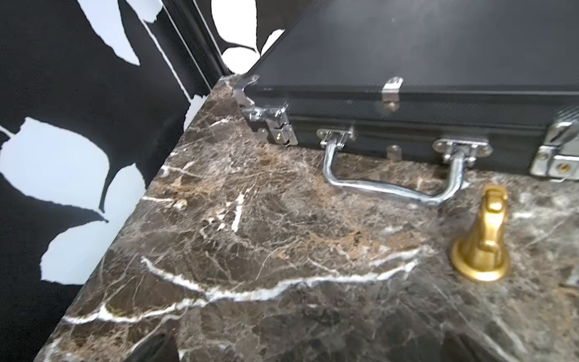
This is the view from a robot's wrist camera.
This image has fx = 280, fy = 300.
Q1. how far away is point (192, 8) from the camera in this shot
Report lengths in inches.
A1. 16.5 in.

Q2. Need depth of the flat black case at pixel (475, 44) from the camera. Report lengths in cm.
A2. 18.5 cm.

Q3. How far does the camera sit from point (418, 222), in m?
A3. 0.183 m.

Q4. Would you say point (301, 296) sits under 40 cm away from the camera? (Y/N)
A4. Y.

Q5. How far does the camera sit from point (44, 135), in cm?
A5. 27.2 cm.

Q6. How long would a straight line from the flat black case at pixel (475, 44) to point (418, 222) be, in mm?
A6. 121 mm.

